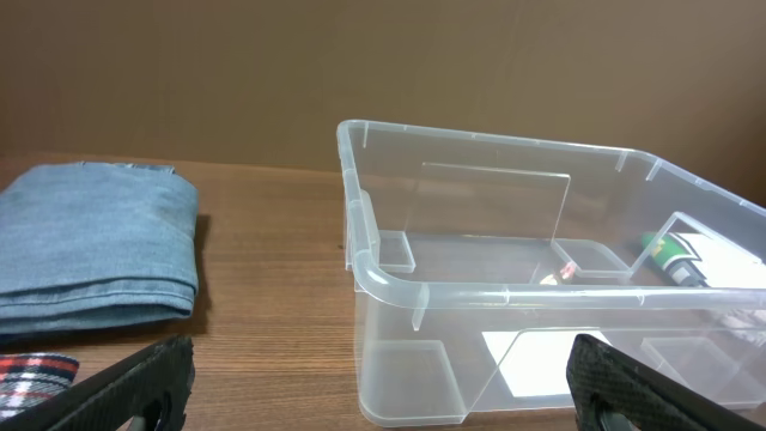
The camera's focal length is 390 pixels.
### How far forward of the tool tip is the blue garment seen at <99, 217>, along the tool axis (cm)?
23.3 cm.

### Tell me how to nudge the arm so it's aiming right at the plaid garment seen at <36, 372>. (in cm)
19.1 cm left, 9.8 cm down.

### sideways move needed to align with the blue garment seen at <99, 217> (cm)?
25.1 cm left.

### In the approach direction, what's the distance between the fingertips and the plaid garment seen at <36, 372> (cm)?
8.1 cm.

